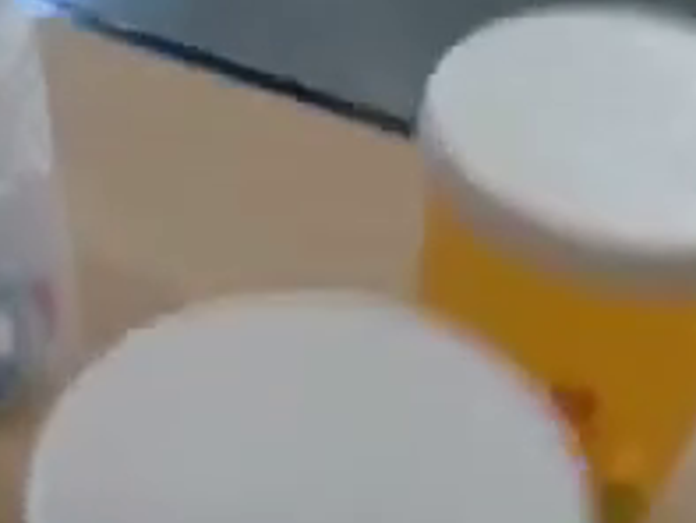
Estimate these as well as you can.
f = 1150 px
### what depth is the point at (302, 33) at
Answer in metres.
2.154 m.

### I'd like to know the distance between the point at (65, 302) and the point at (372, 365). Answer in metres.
0.091 m.

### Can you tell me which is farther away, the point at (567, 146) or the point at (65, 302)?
The point at (65, 302).

